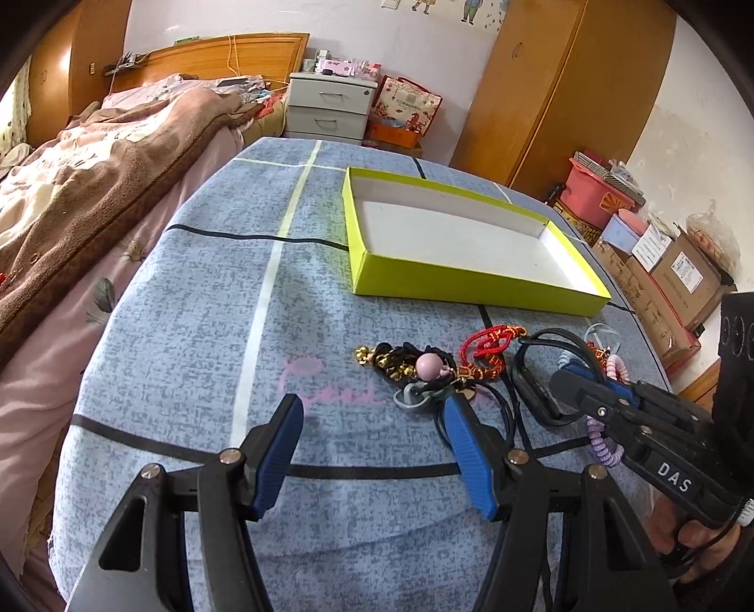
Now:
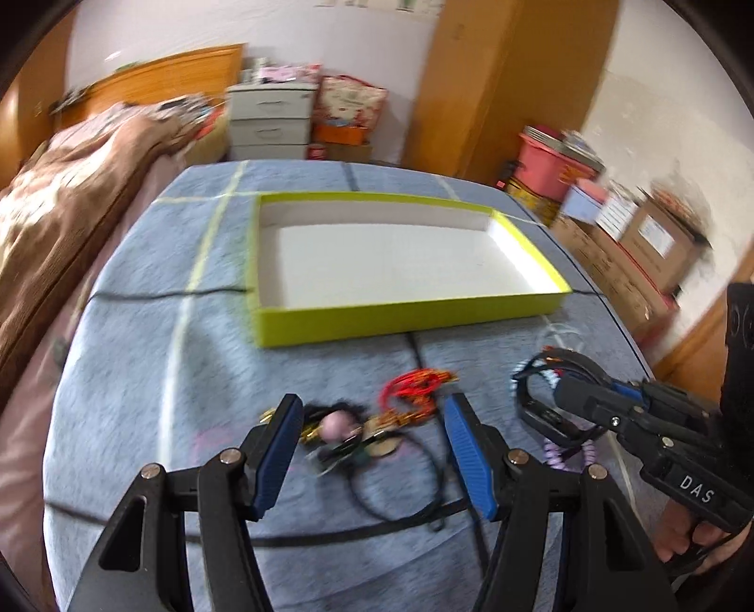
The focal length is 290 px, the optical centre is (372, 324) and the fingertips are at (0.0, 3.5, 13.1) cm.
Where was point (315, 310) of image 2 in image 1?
[412, 263]
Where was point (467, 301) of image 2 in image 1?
[529, 284]
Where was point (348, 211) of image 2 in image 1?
[422, 197]
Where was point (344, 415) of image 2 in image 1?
[437, 357]
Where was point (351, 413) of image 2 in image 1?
[441, 357]
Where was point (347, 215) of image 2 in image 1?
[421, 201]
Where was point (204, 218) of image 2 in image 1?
[288, 181]
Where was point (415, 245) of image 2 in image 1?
[482, 237]
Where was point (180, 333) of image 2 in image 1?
[273, 269]
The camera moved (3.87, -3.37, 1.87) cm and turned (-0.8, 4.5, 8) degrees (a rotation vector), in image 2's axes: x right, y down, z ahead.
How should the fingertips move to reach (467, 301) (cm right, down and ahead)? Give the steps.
Same point in image 1: (529, 284)
Lens distortion: too large to triangulate
Estimated depth ≈ 18.9 cm
Right of the camera ≈ 6.4 cm
Down from the camera ≈ -1.6 cm
From the fingertips = (right, down, depth) − fingertips = (6.4, -1.6, 18.9) − (0.0, 3.5, 13.1) = (6.4, -5.1, 5.8) cm
Would closing now pinch that exact spot? no
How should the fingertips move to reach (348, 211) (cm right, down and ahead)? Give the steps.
Same point in image 1: (422, 197)
Lens distortion: too large to triangulate
Estimated depth ≈ 27.1 cm
Right of the camera ≈ -2.4 cm
Down from the camera ≈ -11.2 cm
From the fingertips = (right, down, depth) − fingertips = (-2.4, -11.2, 27.1) − (0.0, 3.5, 13.1) = (-2.4, -14.7, 14.0) cm
Would closing now pinch that exact spot? no
